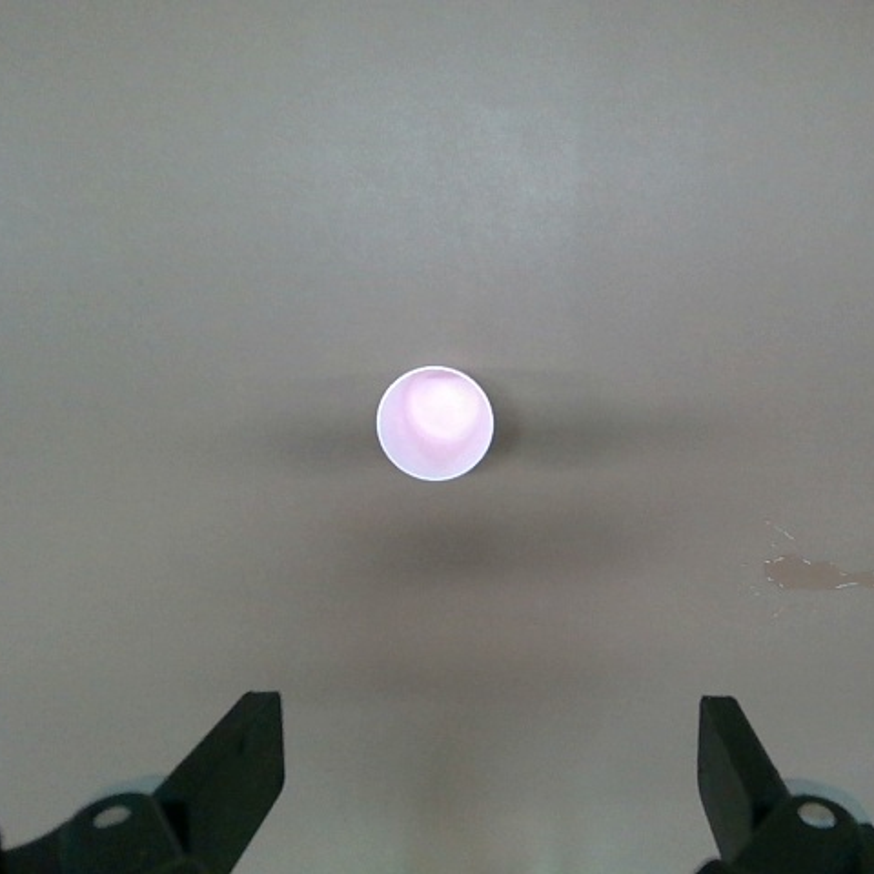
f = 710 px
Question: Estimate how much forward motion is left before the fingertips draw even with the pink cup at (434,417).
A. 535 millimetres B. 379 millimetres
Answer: B

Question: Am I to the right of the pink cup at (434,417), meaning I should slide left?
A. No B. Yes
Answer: B

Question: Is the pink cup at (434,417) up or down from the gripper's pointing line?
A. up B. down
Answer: A

